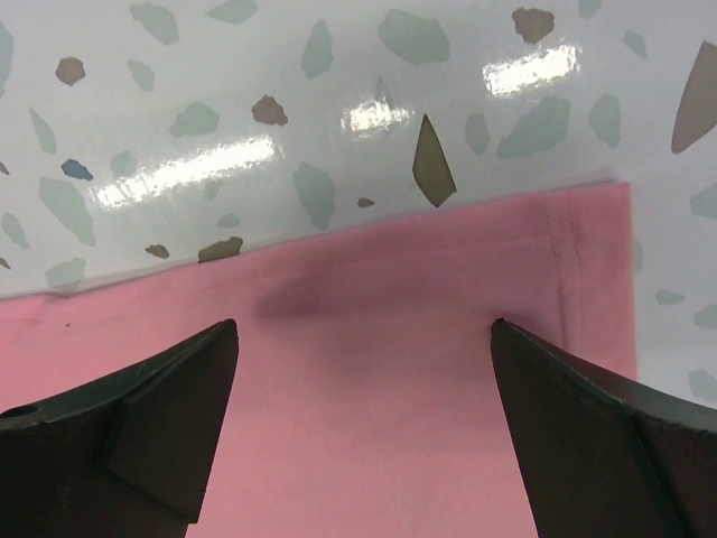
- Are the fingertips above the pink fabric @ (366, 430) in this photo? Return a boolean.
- true
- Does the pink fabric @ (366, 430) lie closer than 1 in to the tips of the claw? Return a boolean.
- false
